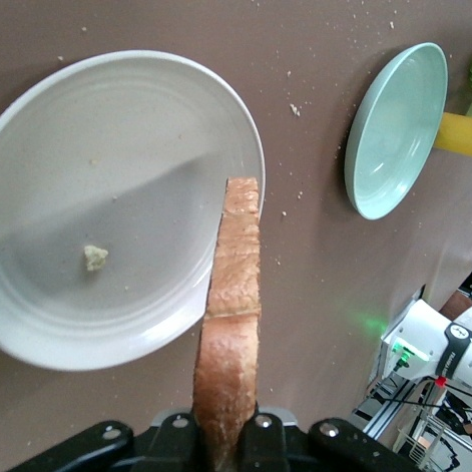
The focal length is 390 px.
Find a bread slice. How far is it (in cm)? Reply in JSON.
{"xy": [227, 348], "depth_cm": 11.7}
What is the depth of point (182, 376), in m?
0.375
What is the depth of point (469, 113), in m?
0.641
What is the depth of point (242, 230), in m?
0.158
